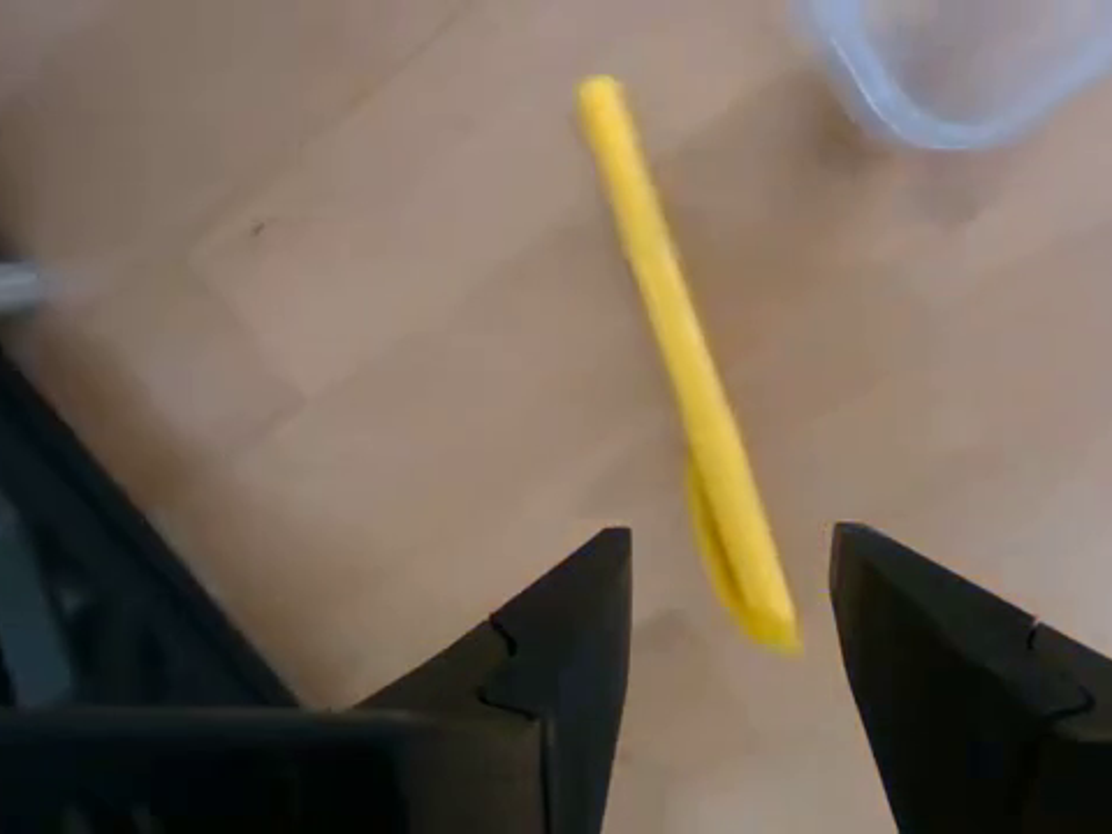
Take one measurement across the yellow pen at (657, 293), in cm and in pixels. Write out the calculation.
True span ≈ 13.9 cm
Opposite edges: (589, 76), (768, 647)
Apparent span = √((768 − 589)² + (647 − 76)²) = 598 px
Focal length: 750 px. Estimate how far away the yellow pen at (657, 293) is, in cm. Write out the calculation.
Distance = focal length × true span ÷ apparent span = 750 × 13.9 ÷ 598 = 17.4 cm
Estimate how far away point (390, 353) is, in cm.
18.0
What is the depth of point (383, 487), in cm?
19.0
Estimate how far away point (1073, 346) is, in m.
0.169
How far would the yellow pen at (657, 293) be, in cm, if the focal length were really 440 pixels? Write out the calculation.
Distance = focal length × true span ÷ apparent span = 440 × 13.9 ÷ 598 = 10.2 cm
